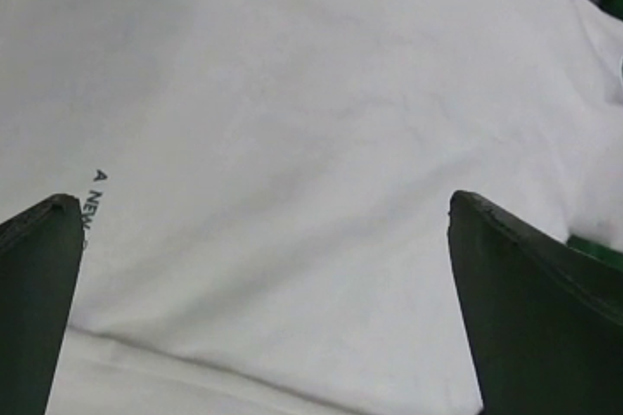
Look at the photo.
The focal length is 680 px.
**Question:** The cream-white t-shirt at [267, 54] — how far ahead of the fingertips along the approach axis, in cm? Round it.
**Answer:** 13 centimeters.

